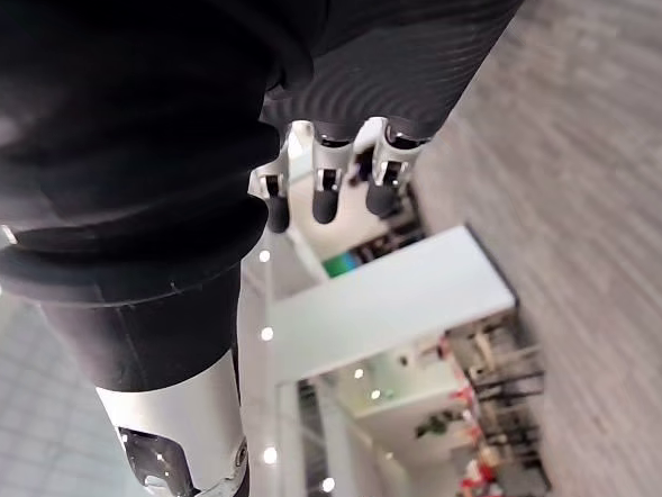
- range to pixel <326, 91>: 8 centimeters
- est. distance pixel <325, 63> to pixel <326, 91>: 1 centimeter
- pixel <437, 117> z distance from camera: 10 centimeters
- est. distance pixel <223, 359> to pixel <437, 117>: 9 centimeters
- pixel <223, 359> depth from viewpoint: 8 centimeters
